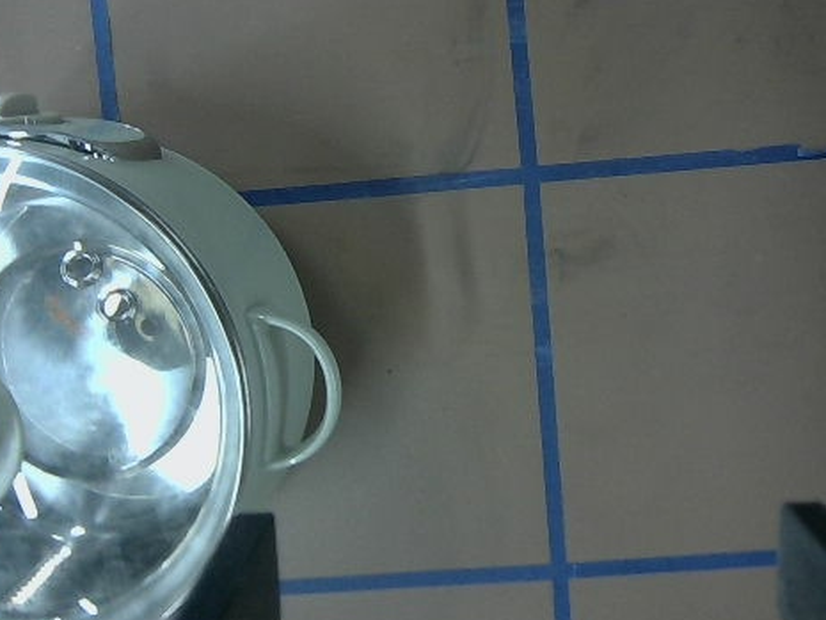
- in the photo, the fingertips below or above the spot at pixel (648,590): above
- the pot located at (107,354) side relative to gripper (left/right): left
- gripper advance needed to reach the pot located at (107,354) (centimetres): 28.9
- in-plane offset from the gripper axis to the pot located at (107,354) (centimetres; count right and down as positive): (-20.7, 4.2)
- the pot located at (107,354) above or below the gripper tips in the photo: above
